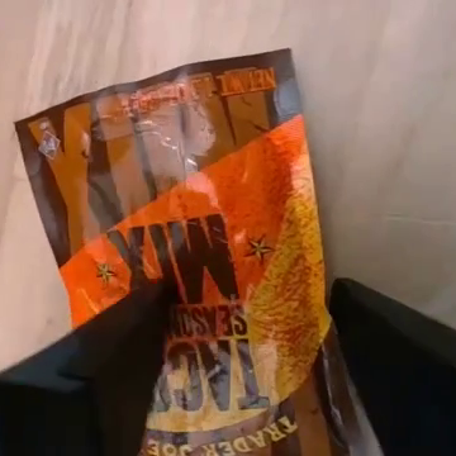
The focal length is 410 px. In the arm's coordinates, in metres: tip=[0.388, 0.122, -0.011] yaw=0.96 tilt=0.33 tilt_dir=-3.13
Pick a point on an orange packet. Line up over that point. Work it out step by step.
Orange packet: at (184, 241)
Where the gripper would land: (249, 303)
Offset right in the picture ≈ -0.013 m
Offset up in the picture ≈ 0.018 m
Picture right, in the arm's axes = (cos(yaw), sin(yaw)) = (cos(0.96), sin(0.96)) = (0.574, 0.819)
Picture up, in the arm's axes = (-sin(yaw), cos(yaw)) = (-0.819, 0.574)
Move = offset right · picture right + offset up · picture up = -0.013 · (0.574, 0.819) + 0.018 · (-0.819, 0.574) = (-0.022, 0.000) m
Goal = tip + move = (0.388, 0.122) + (-0.022, 0.000) = (0.366, 0.122) m
Distance to move = √((-0.022)² + 0.000²) = 0.022 m
Lined up before moving (within 0.02 m)? 0.022 ≥ 0.02, so no
